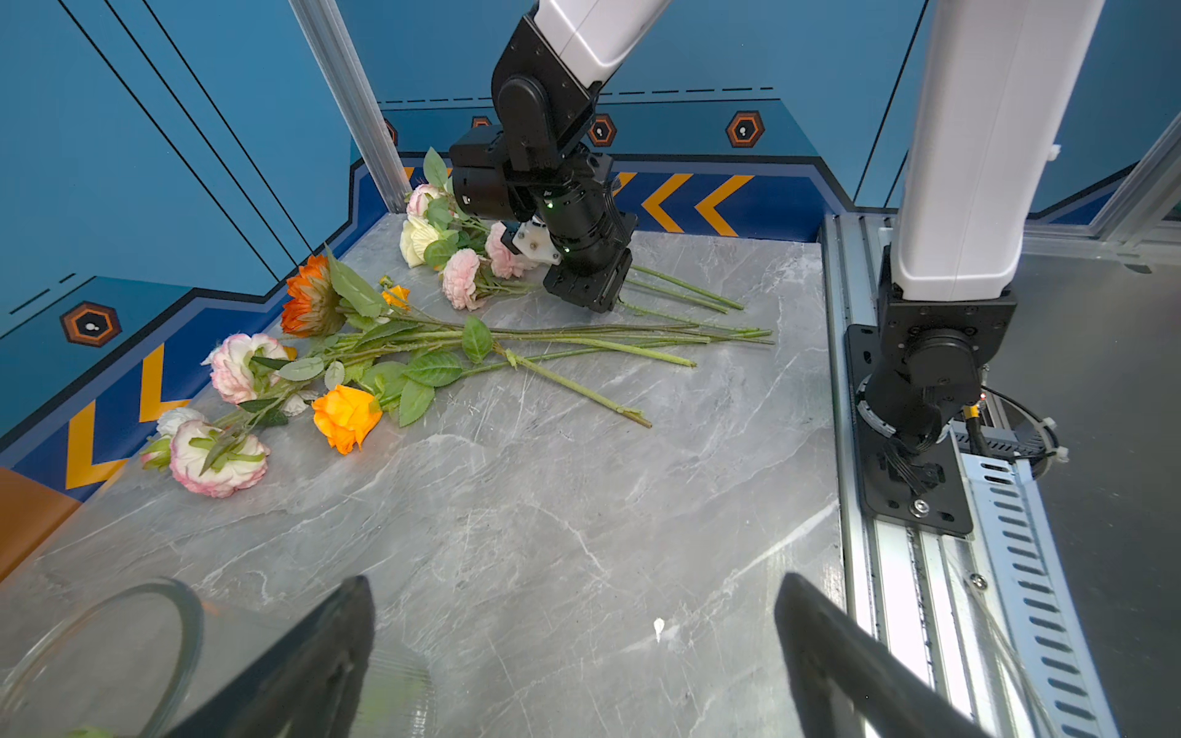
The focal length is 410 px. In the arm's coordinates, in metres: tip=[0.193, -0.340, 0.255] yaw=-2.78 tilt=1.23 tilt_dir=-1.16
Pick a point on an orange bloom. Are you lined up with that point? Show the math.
Orange bloom: at (346, 408)
Going straight down, the gripper lands at: (620, 720)
Offset right in the image ~ -0.252 m
Offset up in the image ~ 0.227 m
Image right, in the arm's axes = (cos(yaw), sin(yaw)) = (cos(-2.78), sin(-2.78)) = (-0.935, -0.354)
Image up, in the arm's axes = (-sin(yaw), cos(yaw)) = (0.354, -0.935)
Move = offset right * image right + offset up * image up = -0.252 * (-0.935, -0.354) + 0.227 * (0.354, -0.935) = (0.316, -0.123) m
Target = tip + move = (0.193, -0.340) + (0.316, -0.123) = (0.509, -0.463) m
Distance to move = sqrt(0.316**2 + (-0.123)**2) = 0.339 m
Lined up (within 0.02 m)? 0.339 >= 0.02, so no
